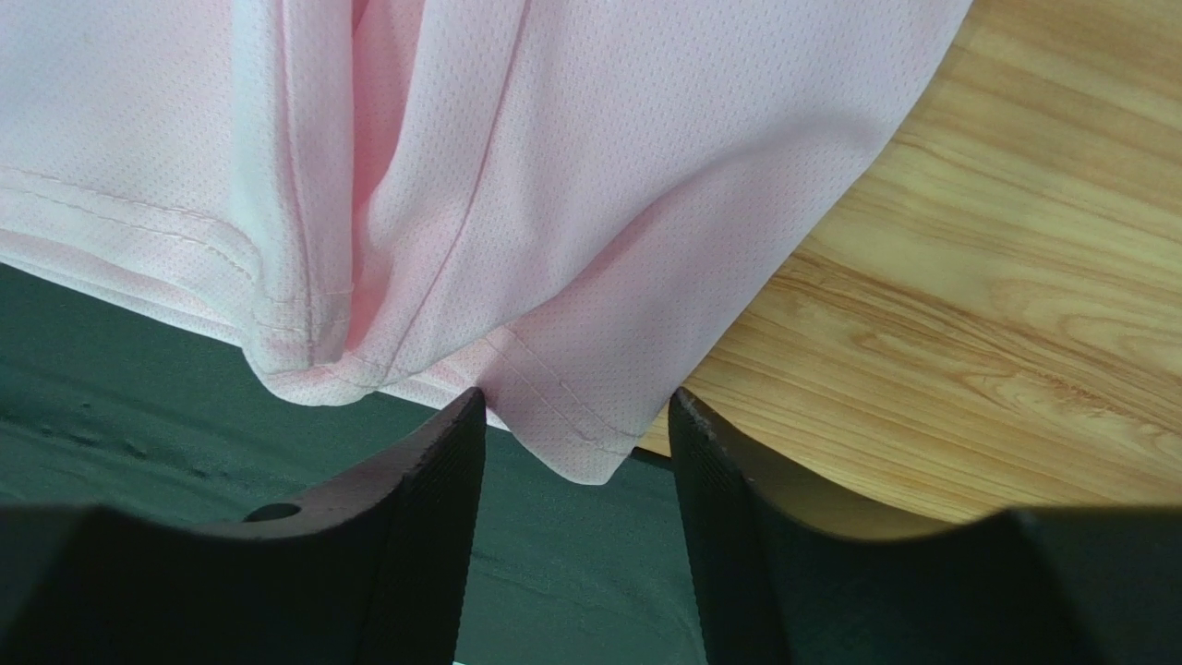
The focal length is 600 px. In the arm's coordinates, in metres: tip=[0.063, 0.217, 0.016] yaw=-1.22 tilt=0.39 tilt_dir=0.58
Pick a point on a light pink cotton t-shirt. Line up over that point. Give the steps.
Light pink cotton t-shirt: pixel (437, 195)
Where the gripper would land: (581, 399)
Error right in the image ≈ -0.027 m
Error up in the image ≈ 0.055 m
Image right, in the arm's axes = (cos(yaw), sin(yaw)) = (cos(-1.22), sin(-1.22)) = (0.344, -0.939)
Image up, in the arm's axes = (-sin(yaw), cos(yaw)) = (0.939, 0.344)
Move = error right × image right + error up × image up = -0.027 × (0.344, -0.939) + 0.055 × (0.939, 0.344) = (0.042, 0.044) m
Goal = tip + move = (0.063, 0.217) + (0.042, 0.044) = (0.105, 0.261) m
Distance to move = √(0.042² + 0.044²) = 0.061 m
Already lined up (within 0.02 m)? 0.061 ≥ 0.02, so no
